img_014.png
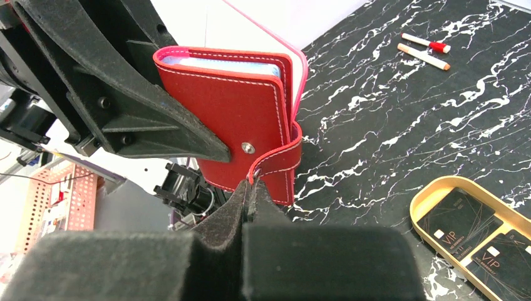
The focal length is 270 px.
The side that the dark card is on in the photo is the right.
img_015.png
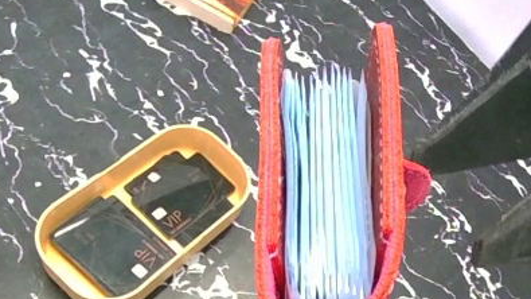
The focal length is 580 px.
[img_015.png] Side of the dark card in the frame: left.
